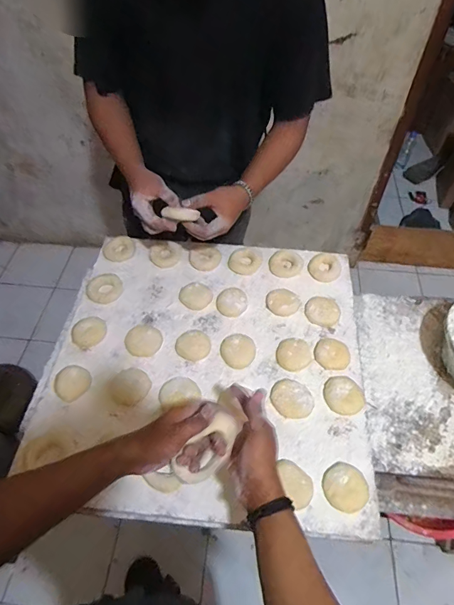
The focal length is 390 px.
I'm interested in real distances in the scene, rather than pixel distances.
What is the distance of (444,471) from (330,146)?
1.19 meters

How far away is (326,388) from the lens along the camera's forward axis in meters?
0.69

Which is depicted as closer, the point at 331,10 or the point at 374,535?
the point at 374,535

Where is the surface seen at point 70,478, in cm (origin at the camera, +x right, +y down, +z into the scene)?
(-17.7, 19.9, 43.6)

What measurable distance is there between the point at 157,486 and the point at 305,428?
0.833 feet

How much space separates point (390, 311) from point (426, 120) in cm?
201.6

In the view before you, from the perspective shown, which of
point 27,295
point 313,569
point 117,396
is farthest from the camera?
point 27,295

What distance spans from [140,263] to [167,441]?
0.48 metres

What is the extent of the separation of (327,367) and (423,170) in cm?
201.2

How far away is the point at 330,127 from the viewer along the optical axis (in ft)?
4.58

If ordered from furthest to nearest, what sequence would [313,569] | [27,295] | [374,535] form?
[27,295] → [374,535] → [313,569]

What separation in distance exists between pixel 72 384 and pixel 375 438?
541 millimetres

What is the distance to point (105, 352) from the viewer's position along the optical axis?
723 mm

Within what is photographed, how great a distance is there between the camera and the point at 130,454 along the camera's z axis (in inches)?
18.15

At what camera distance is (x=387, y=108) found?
133.0 centimetres

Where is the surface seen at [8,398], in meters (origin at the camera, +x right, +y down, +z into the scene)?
(-0.739, 0.323, 1.302)

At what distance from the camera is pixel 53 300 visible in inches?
70.57

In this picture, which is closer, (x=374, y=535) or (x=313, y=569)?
(x=313, y=569)

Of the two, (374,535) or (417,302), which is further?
(417,302)

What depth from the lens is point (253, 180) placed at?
32.17 inches

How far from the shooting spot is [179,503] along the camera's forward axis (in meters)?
0.58

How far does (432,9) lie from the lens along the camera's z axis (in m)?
1.10

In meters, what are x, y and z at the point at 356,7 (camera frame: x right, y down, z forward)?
(0.372, -0.848, 1.107)
